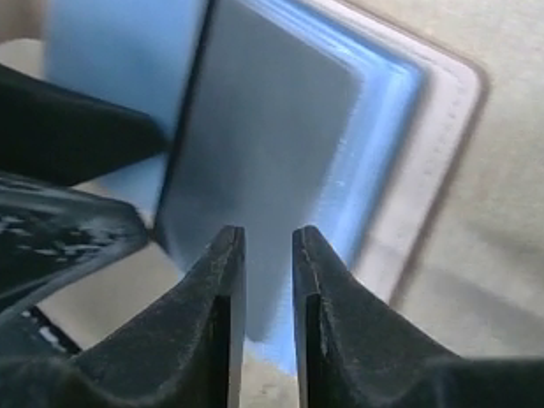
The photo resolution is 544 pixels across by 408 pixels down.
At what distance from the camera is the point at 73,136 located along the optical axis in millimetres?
217

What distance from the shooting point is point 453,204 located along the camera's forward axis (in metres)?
0.158

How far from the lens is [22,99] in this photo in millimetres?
209

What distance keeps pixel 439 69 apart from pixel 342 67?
0.022 meters

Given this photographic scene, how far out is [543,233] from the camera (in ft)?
0.475

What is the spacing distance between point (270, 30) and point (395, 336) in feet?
0.344

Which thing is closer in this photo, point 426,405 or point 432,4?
point 426,405

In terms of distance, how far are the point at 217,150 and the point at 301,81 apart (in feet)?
0.126

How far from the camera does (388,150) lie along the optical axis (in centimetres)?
15.8

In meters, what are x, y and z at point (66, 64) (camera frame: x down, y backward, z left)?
(-0.050, -0.242, 0.073)

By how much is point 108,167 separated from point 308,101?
0.085 meters

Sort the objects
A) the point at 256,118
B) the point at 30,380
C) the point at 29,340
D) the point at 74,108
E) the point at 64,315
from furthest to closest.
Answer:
the point at 29,340 → the point at 64,315 → the point at 74,108 → the point at 256,118 → the point at 30,380

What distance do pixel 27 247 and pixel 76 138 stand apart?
51mm

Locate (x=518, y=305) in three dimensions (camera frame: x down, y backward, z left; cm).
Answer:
(2.2, -15.3, -5.4)

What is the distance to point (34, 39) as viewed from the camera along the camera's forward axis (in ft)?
0.874

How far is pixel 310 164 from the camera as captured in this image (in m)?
0.172

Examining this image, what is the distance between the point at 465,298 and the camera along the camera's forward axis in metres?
0.162

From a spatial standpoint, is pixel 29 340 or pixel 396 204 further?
pixel 29 340

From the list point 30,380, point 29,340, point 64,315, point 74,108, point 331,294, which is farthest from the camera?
point 29,340

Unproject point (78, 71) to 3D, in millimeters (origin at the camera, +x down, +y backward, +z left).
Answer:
(-46, -238, 67)

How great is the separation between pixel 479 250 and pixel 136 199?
0.119 metres

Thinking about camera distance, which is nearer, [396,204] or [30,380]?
[30,380]

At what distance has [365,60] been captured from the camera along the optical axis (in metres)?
0.155
